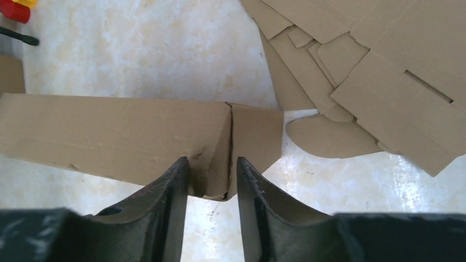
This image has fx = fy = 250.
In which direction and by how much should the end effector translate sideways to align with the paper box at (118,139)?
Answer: Just about 7.1cm to the left.
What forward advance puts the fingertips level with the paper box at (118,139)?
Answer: 3.3cm more.
